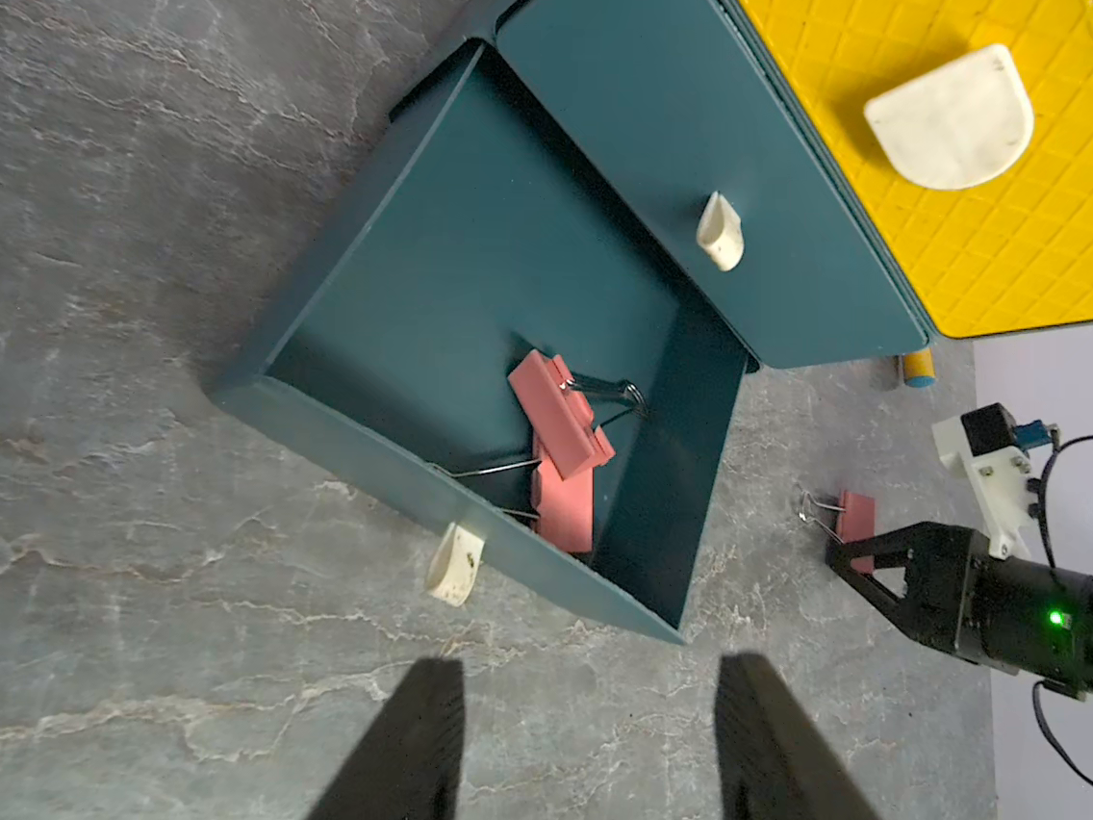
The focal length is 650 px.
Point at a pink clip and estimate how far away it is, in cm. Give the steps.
Pixel: (555, 408)
Edge pixels: (527, 355), (589, 470)
Size in pixels = sqrt((589 - 527)^2 + (470 - 355)^2) = 131 px
Physical size: about 5.4 cm
Depth = focal length * physical size / size in pixels = 650 * 5.4 / 131 = 26.8 cm
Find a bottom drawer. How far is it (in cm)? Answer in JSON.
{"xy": [478, 255], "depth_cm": 28.8}
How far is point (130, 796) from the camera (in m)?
0.181
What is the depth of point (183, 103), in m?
0.219
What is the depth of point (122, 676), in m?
0.184
